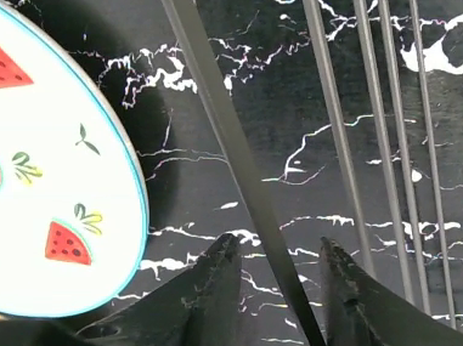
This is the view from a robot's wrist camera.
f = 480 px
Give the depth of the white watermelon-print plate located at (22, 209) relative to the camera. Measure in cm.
26.7 cm
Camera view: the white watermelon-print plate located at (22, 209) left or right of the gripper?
Left
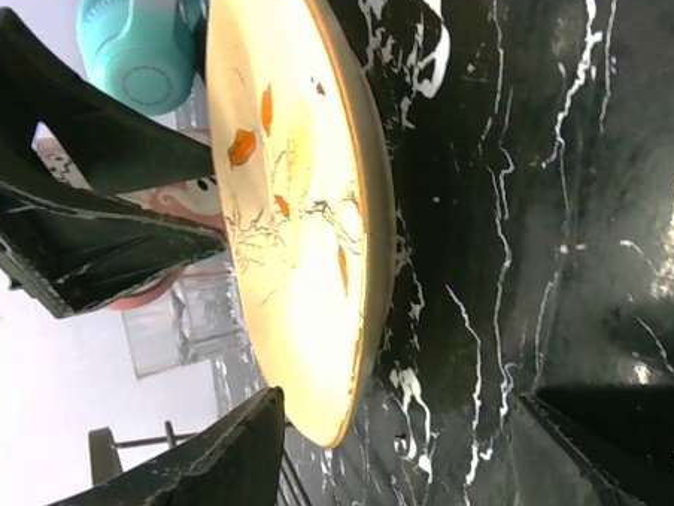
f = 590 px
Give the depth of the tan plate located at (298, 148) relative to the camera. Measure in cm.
24.2 cm
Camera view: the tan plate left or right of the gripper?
Left
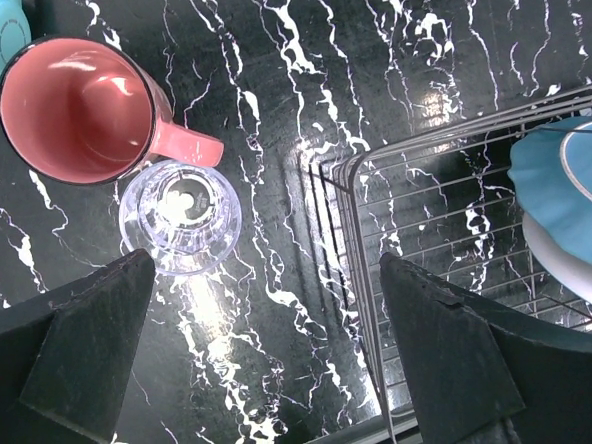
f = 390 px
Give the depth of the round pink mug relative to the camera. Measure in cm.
32.5 cm
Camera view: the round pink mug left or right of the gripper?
Left
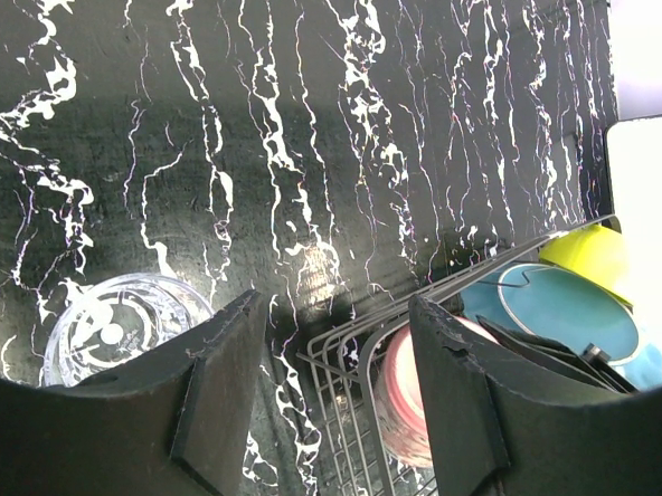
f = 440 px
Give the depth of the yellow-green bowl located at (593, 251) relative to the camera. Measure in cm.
45.4 cm
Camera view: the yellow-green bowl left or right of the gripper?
Right
